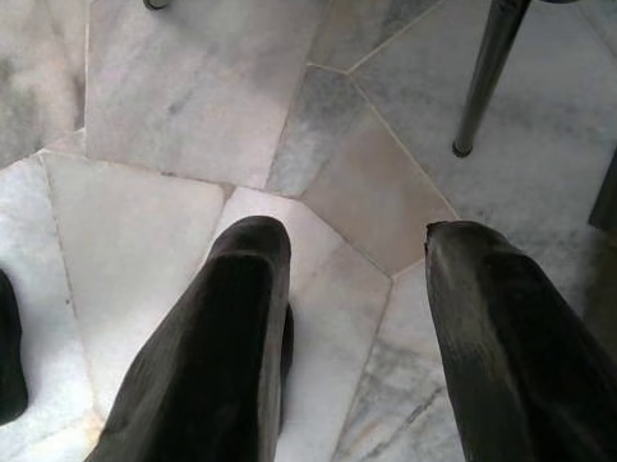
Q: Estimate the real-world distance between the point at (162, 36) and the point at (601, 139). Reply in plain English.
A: They're about 58.5cm apart.
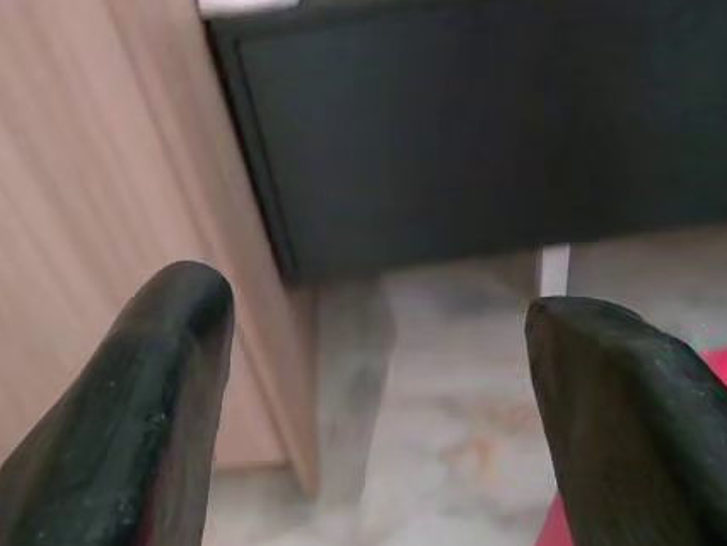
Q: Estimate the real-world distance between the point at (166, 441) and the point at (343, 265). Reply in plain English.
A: They're about 76.6cm apart.
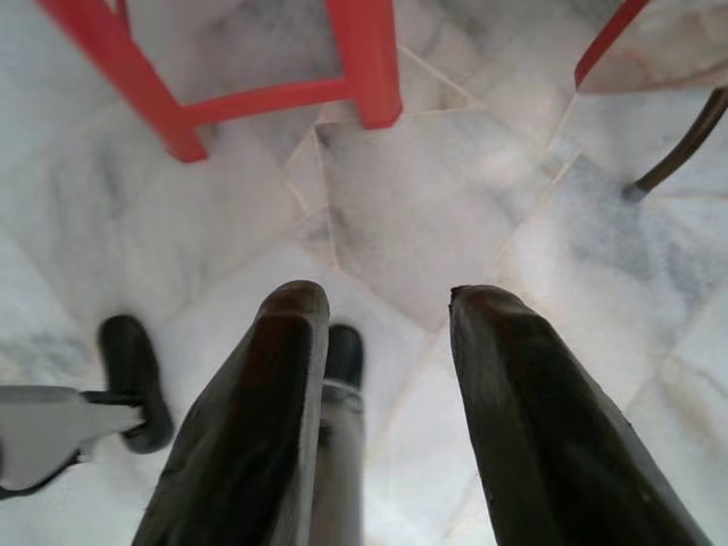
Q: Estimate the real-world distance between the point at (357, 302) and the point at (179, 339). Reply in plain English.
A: They're about 25.9cm apart.
